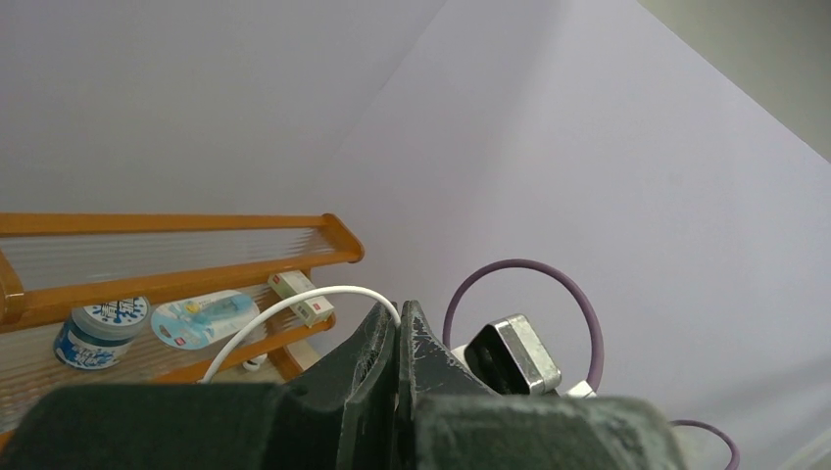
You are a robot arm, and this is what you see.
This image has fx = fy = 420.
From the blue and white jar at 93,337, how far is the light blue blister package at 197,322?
159 mm.

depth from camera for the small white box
716 mm.

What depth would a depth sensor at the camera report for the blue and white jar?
413 mm.

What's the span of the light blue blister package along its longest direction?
152 mm.

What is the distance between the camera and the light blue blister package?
570 mm.

